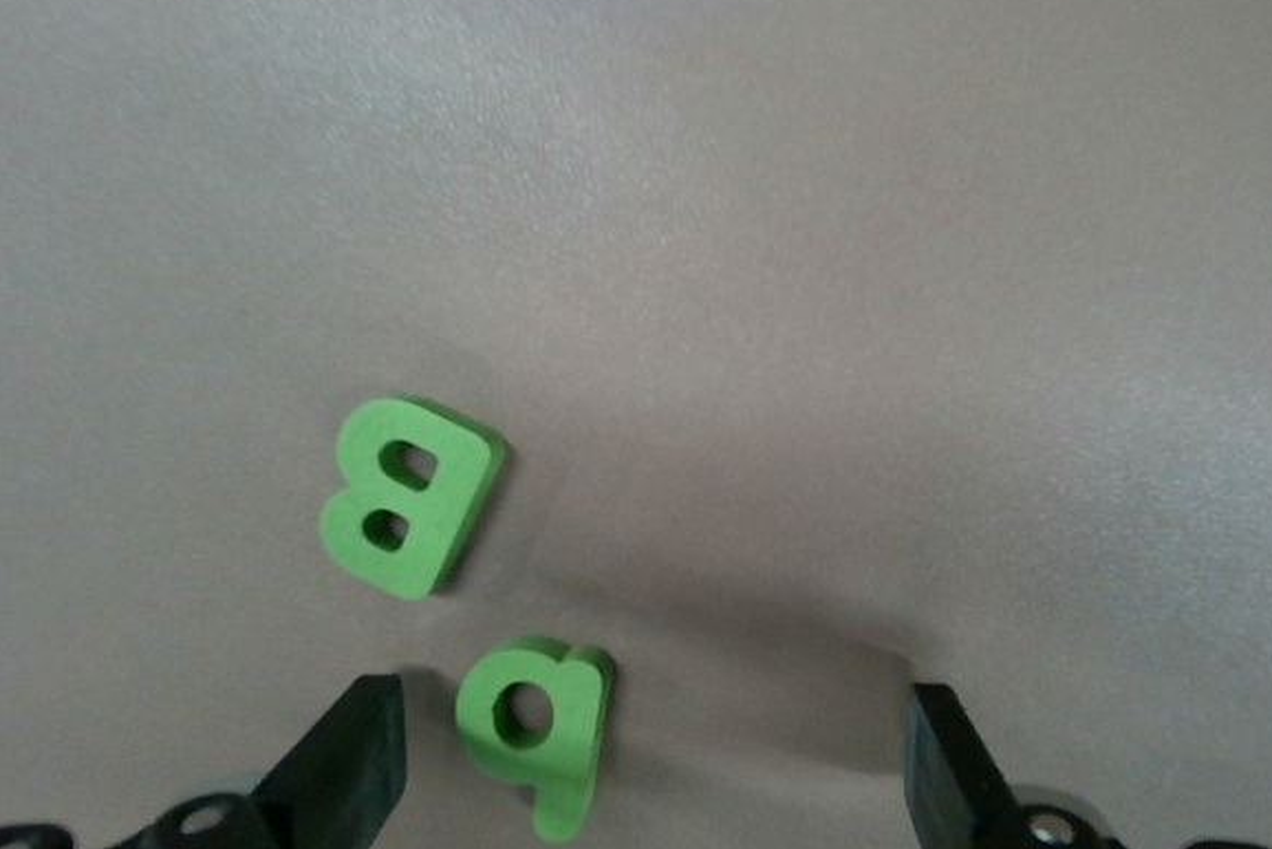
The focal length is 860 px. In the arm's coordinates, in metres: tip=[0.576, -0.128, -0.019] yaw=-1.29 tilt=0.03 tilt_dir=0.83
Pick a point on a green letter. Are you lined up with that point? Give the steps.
Green letter: at (397, 528)
Spot straight below the gripper: (656, 722)
Offset right in the picture ≈ -0.043 m
Offset up in the picture ≈ 0.042 m
Picture right, in the arm's axes = (cos(yaw), sin(yaw)) = (cos(-1.29), sin(-1.29)) = (0.277, -0.961)
Picture up, in the arm's axes = (-sin(yaw), cos(yaw)) = (0.961, 0.277)
Move = offset right * picture right + offset up * picture up = -0.043 * (0.277, -0.961) + 0.042 * (0.961, 0.277) = (0.028, 0.053) m
New position = tip + move = (0.576, -0.128) + (0.028, 0.053) = (0.604, -0.075) m
Length of the move = sqrt(0.028^2 + 0.053^2) = 0.060 m
Lined up (within 0.02 m)? 0.060 >= 0.02, so no
